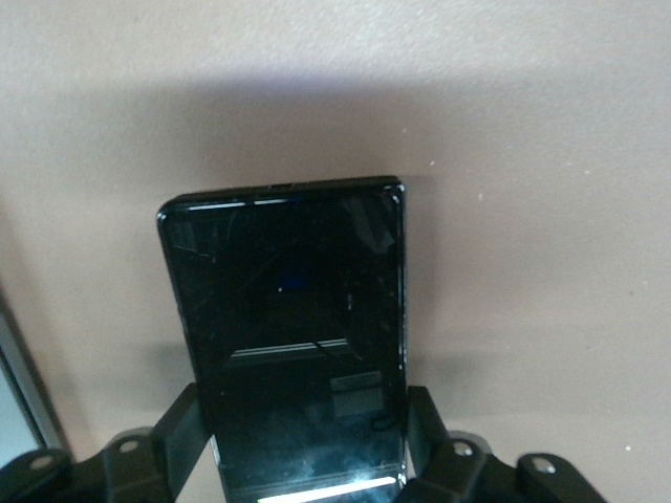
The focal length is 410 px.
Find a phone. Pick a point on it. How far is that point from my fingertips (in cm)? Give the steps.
Where the fingertips would meet: pixel (311, 400), depth ≈ 16.4 cm
Phone: pixel (287, 272), depth ≈ 12.1 cm
Ahead = object depth − fingertip depth = 12.1 − 16.4 = -4.3 cm
Right of the fingertips ≈ -0.4 cm
Down from the fingertips ≈ -5.4 cm
Straight-line distance = √(ahead² + right² + down²) = √((-4.3)² + (-0.4)² + (-5.4)²) = 6.9 cm
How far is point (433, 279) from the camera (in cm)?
13.9
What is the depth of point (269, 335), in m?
0.128
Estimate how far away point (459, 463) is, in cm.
10.3
